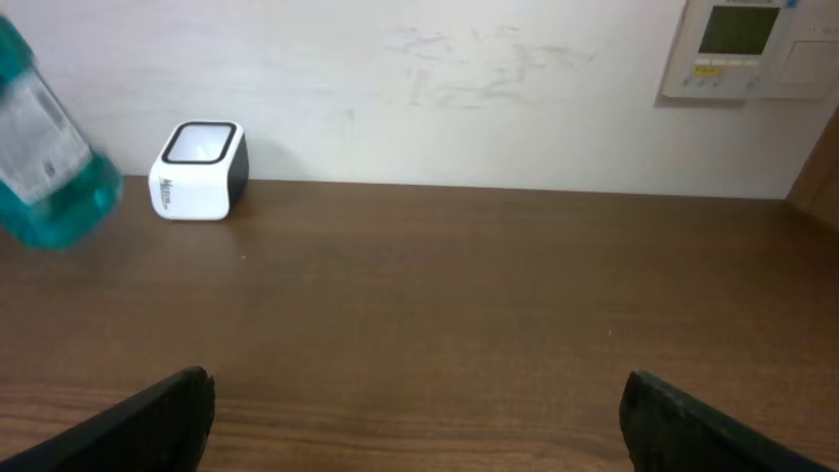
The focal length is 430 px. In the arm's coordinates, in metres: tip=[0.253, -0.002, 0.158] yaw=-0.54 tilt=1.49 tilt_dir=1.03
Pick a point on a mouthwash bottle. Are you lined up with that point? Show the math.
Mouthwash bottle: at (59, 177)
Spot straight below the gripper: below the picture
Offset right in the picture ≈ -0.229 m
Offset up in the picture ≈ 0.186 m
Picture right, in the arm's axes = (cos(yaw), sin(yaw)) = (cos(-0.54), sin(-0.54)) = (0.858, -0.514)
Picture up, in the arm's axes = (-sin(yaw), cos(yaw)) = (0.514, 0.858)
Move = offset right × picture right + offset up × picture up = -0.229 × (0.858, -0.514) + 0.186 × (0.514, 0.858) = (-0.101, 0.277) m
New position = tip + move = (0.253, -0.002) + (-0.101, 0.277) = (0.152, 0.275) m
Length of the move = √((-0.101)² + 0.277²) = 0.295 m
Lined up (within 0.02 m)? 0.295 ≥ 0.02, so no
